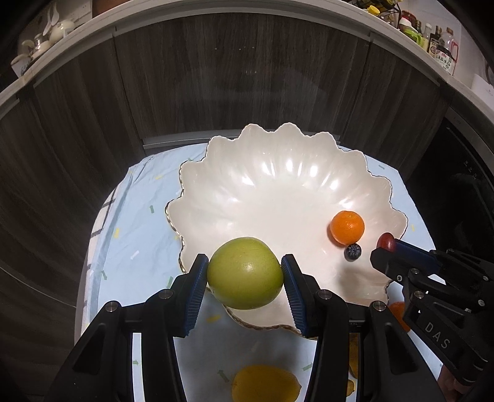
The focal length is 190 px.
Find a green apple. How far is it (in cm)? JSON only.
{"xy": [244, 271], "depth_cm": 9.8}
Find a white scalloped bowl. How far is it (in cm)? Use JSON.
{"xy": [277, 187], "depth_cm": 27.8}
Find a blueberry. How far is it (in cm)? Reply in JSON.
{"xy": [352, 251], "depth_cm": 20.4}
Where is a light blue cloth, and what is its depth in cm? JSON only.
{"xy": [138, 247], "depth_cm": 21.4}
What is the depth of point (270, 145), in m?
0.275
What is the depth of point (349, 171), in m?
0.257
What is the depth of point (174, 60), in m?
0.294
